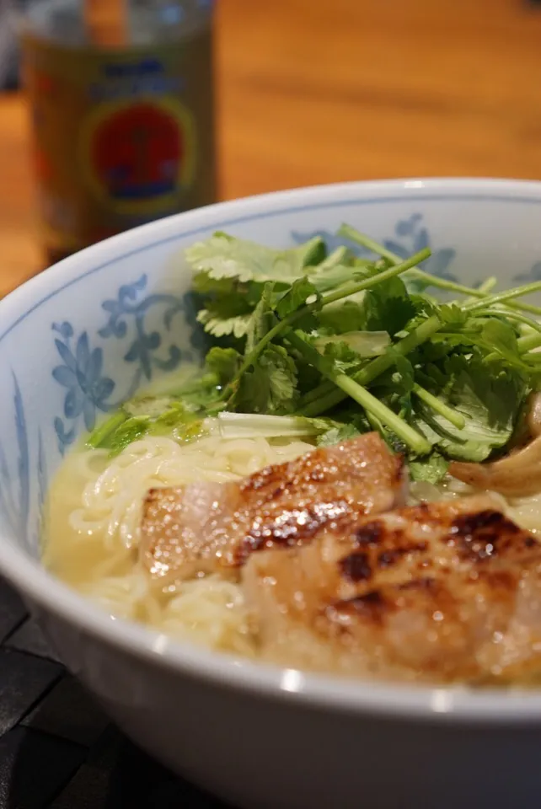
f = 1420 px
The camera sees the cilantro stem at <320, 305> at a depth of 38.8 cm.
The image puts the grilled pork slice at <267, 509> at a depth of 34.4 cm.
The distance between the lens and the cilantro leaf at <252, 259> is 41.2 cm.
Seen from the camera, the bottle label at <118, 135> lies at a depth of 51.6 cm.
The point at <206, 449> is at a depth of 39.5 cm.
